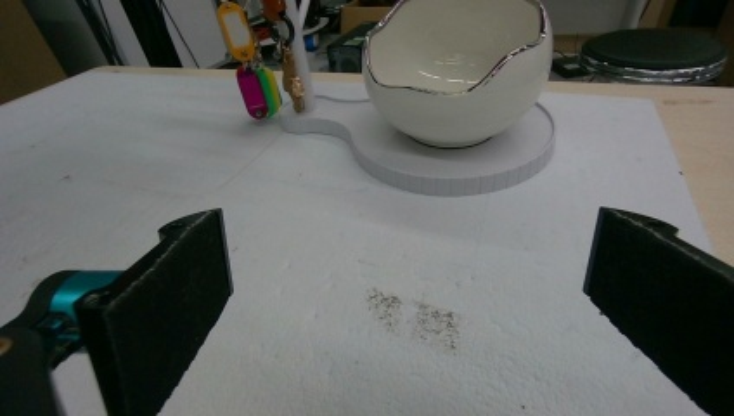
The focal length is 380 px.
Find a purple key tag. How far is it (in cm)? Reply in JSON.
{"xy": [251, 89], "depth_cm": 35.6}
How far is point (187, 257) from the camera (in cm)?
7.5
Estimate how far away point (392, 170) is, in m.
0.276
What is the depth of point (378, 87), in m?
0.259
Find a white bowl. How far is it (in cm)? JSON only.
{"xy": [459, 52], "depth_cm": 31.5}
